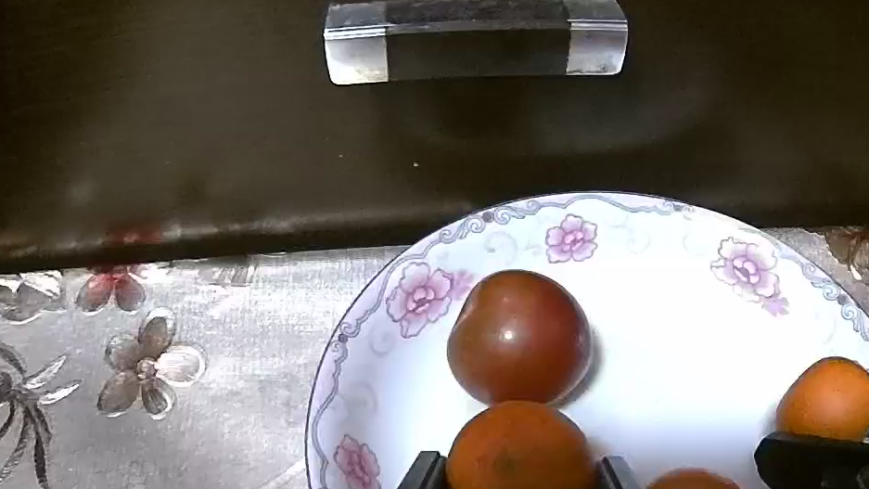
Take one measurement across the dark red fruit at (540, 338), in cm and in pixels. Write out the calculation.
Actual size ~ 4.2 cm
Edge pixels: (448, 336), (594, 340)
Size in pixels = sqrt((594 - 448)**2 + (340 - 336)**2) = 146 px
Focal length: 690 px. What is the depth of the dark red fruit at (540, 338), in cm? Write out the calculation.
Depth = focal length * actual size / size in pixels = 690 * 4.2 / 146 = 19.8 cm
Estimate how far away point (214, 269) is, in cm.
24.6
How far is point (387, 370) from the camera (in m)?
0.21
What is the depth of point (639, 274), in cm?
24.4
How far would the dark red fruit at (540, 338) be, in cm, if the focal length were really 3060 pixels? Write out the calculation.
Depth = focal length * actual size / size in pixels = 3060 * 4.2 / 146 = 88.0 cm
